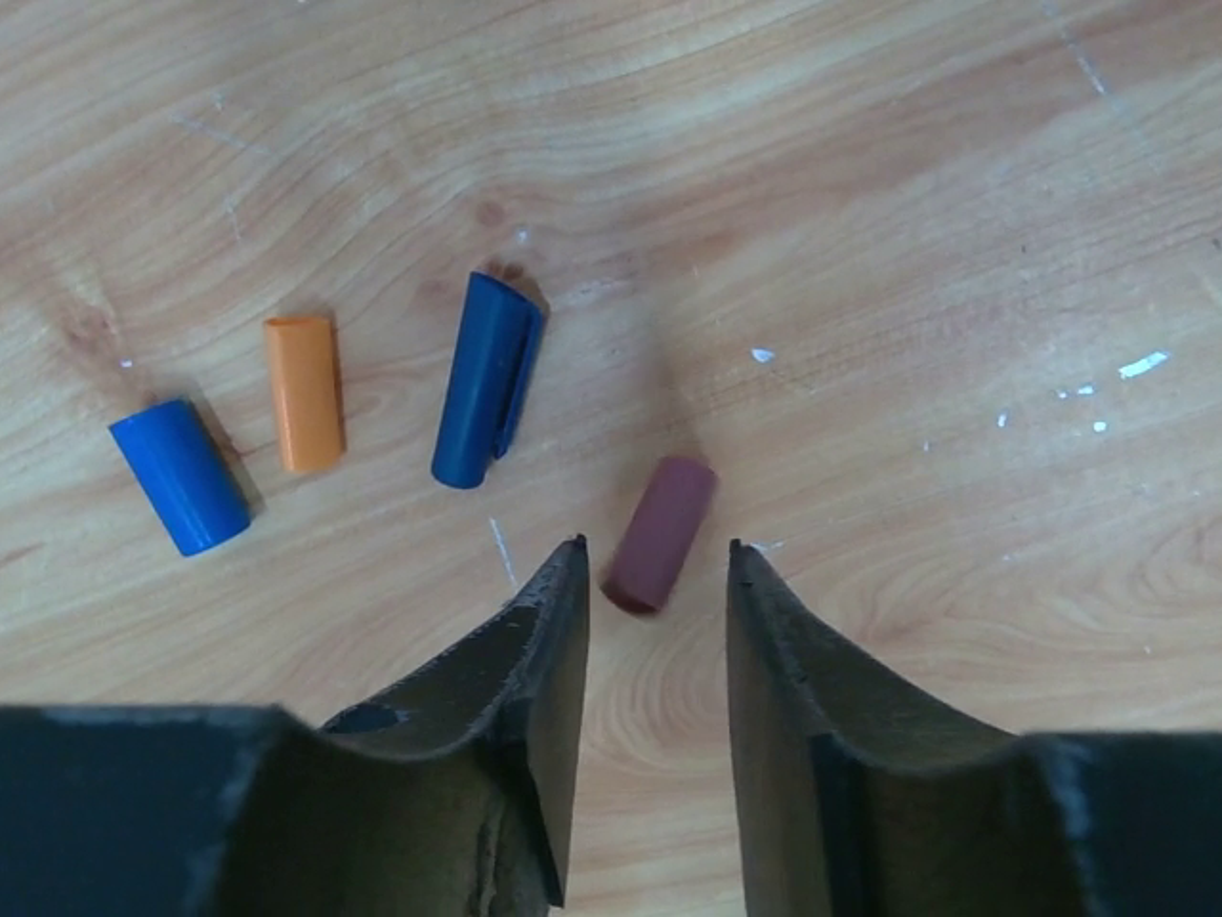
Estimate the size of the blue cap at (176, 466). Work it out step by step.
Real size ≈ 3.0 cm
Opposite edges: (145, 410), (219, 542)
Size in pixels = √((219 - 145)² + (542 - 410)²) = 151 px
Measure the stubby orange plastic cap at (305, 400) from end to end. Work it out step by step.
Real size ≈ 3.1 cm
Opposite edges: (297, 317), (312, 471)
Size in pixels = √((312 - 297)² + (471 - 317)²) = 155 px
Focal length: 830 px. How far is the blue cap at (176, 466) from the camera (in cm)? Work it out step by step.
Distance = focal length · real size / size in pixels = 830 · 3.0 / 151 = 16.5 cm
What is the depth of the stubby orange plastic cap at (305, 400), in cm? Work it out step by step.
Distance = focal length · real size / size in pixels = 830 · 3.1 / 155 = 16.6 cm
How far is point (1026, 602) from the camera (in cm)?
16.9
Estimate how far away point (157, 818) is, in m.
0.032
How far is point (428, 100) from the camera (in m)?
0.152
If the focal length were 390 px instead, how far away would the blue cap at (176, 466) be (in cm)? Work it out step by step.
Distance = focal length · real size / size in pixels = 390 · 3.0 / 151 = 7.7 cm
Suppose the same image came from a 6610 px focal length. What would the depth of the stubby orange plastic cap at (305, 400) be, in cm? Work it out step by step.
Distance = focal length · real size / size in pixels = 6610 · 3.1 / 155 = 132.2 cm
